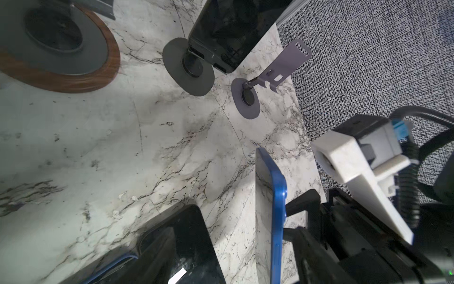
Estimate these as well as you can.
measured depth of the black phone seen at column 232, row 24	175 mm
shift to point the fingers at the black phone seen at column 232, row 24	Right by 1 mm, then up by 122 mm
sideways move to the blue phone seen at column 270, row 179	Right by 25 mm
up/down move to align with the blue phone seen at column 270, row 179 (tool frame)	Up by 22 mm
the blue phone seen at column 270, row 179 forward separation from fingertips along the tool axis	23 mm
